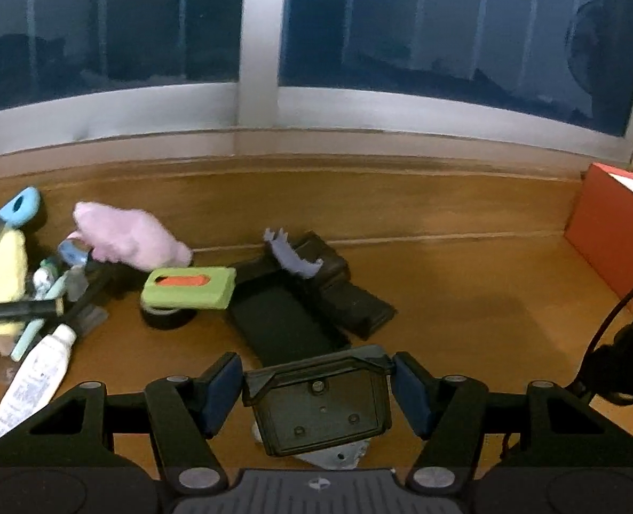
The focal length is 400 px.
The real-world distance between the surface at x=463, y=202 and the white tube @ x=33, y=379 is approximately 44.6 cm.
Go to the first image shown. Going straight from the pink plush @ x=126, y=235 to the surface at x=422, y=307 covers 25.7 cm.
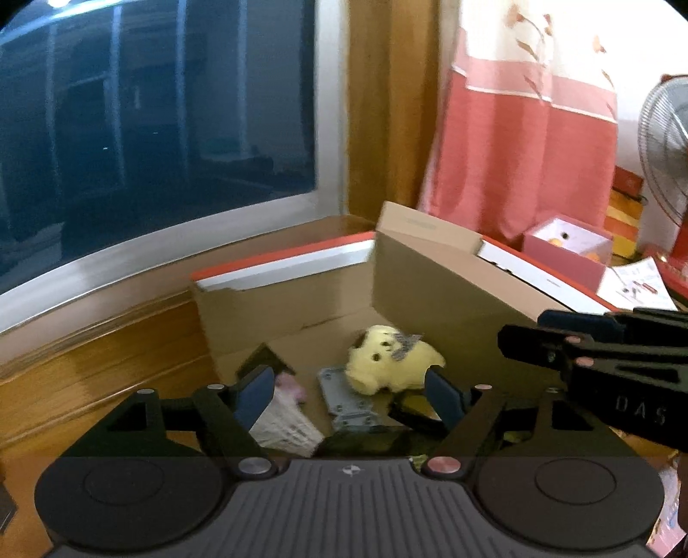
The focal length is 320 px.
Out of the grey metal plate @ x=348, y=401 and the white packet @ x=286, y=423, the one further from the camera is the grey metal plate.
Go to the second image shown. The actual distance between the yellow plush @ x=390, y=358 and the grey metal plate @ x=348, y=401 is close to 6.0 cm.
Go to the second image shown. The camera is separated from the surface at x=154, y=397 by 8.3 cm.
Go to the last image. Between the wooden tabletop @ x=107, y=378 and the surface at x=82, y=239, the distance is 18.0 cm.
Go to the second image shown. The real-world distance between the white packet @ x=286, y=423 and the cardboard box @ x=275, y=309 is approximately 16.8 cm.
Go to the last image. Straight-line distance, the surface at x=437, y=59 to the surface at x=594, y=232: 55.4 cm.
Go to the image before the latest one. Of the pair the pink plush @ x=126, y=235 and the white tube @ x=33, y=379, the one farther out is the pink plush.
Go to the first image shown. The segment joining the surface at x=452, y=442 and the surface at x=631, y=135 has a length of 81.1 cm.
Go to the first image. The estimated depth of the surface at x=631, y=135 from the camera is 56.6 cm.
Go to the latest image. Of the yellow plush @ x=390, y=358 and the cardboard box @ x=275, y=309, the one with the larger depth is the cardboard box.
